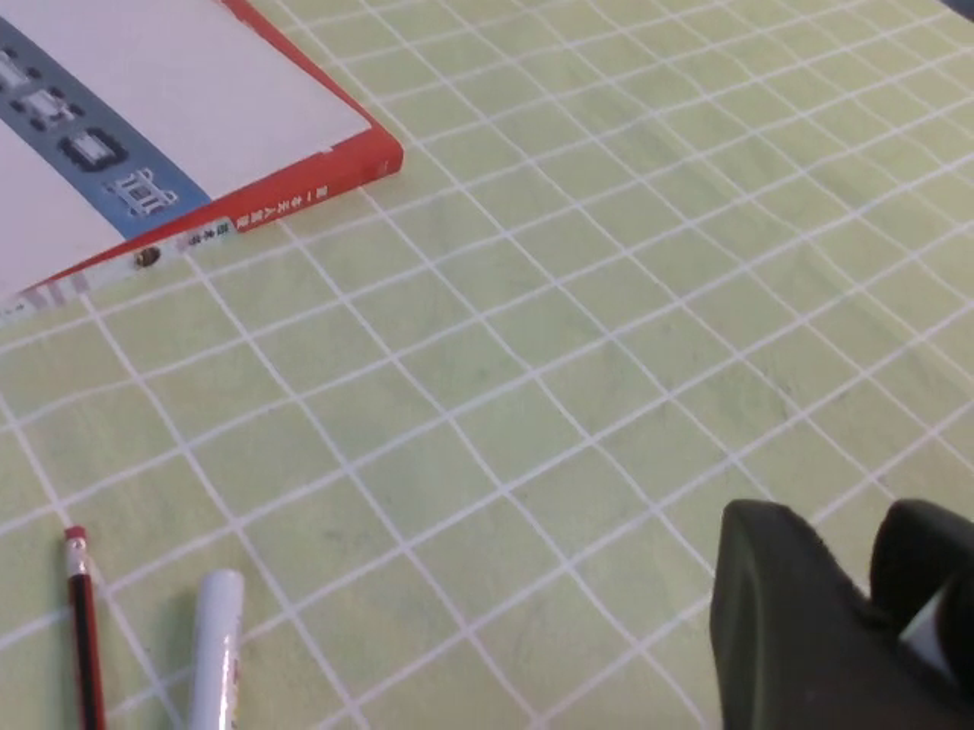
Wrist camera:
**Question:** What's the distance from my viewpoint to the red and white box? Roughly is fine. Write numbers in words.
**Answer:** Forty-three centimetres.

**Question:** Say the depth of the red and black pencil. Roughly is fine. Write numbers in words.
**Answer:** Twenty-nine centimetres.

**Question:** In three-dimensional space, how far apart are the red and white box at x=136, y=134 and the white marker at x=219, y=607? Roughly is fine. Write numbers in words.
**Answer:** Twenty-four centimetres.

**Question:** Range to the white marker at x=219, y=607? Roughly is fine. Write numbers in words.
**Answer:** Thirty centimetres.

